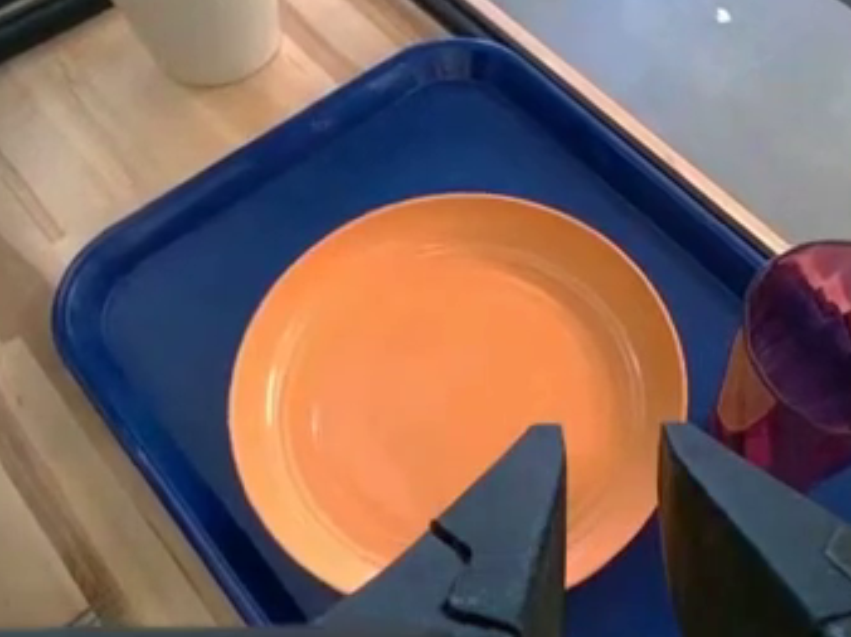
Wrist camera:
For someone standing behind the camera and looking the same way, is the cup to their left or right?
right
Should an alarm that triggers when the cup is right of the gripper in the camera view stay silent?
no
